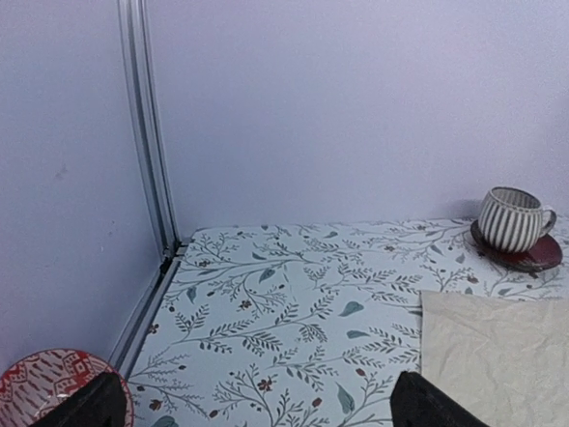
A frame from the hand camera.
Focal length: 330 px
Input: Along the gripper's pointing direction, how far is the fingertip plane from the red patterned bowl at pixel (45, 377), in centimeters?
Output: around 8.1 cm
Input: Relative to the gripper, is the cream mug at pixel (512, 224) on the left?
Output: no
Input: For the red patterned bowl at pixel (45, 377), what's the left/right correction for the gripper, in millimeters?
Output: 180 mm to the left
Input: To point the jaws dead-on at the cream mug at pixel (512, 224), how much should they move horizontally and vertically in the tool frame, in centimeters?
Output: 33.6 cm to the right, 5.7 cm down
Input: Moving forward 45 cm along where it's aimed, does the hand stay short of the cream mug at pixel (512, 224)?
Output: no
